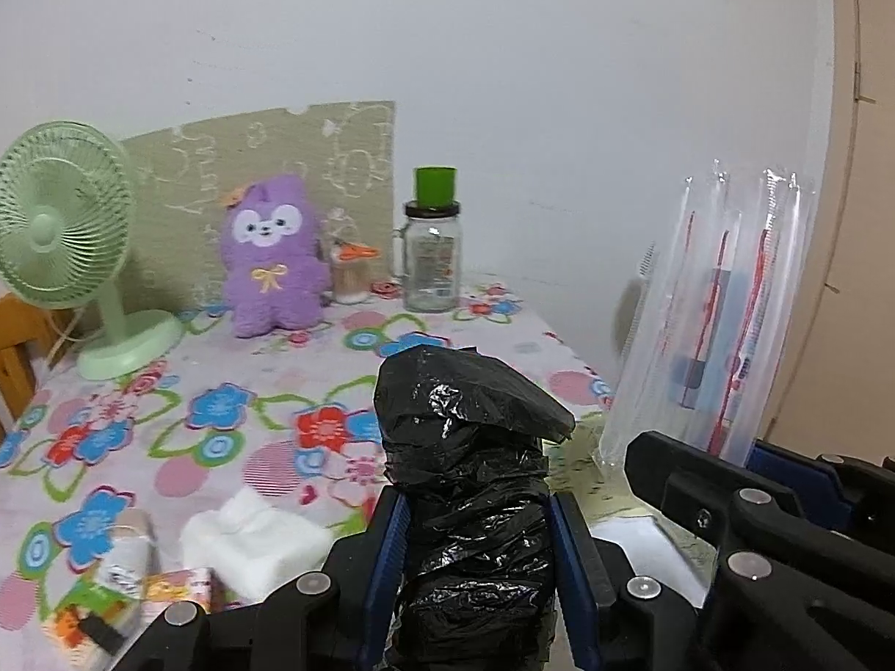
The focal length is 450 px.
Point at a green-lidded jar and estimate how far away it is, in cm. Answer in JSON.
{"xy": [430, 236], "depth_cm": 53.5}
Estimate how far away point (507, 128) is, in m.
0.619
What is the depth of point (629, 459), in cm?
11.6
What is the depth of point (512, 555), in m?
0.102
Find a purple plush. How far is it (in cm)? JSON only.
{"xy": [275, 279], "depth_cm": 50.4}
